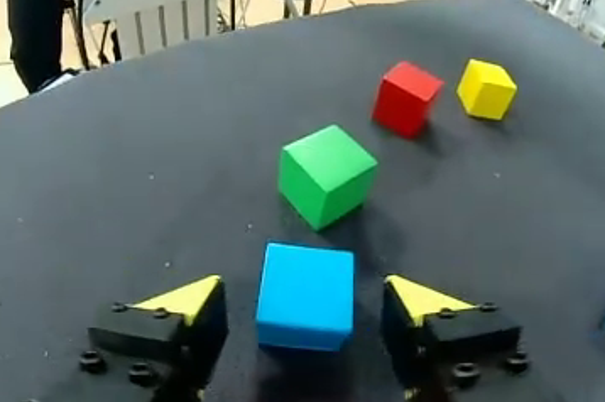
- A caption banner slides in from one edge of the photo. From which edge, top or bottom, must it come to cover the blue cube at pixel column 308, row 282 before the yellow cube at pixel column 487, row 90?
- bottom
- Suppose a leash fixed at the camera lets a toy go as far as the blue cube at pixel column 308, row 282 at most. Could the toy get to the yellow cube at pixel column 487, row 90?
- no
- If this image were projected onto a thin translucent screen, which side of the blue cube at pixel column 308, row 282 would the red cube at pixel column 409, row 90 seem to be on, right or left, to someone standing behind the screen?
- left
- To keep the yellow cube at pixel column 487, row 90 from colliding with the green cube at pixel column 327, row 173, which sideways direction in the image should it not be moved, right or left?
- left
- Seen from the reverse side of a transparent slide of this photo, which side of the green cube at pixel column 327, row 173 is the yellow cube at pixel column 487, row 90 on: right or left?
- left
